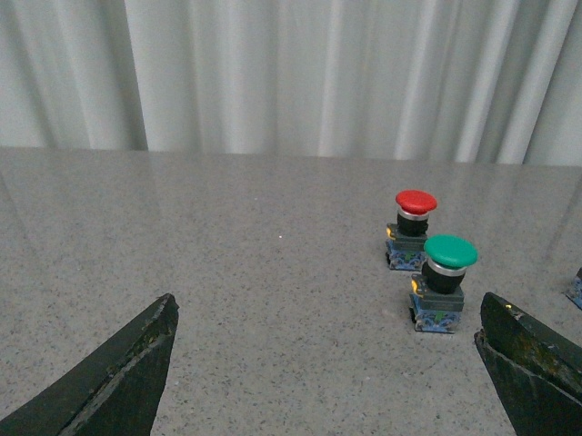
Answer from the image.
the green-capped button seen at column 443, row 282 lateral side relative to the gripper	right
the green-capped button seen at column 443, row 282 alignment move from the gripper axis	4 inches right, 4 inches down
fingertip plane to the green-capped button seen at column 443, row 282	5 inches
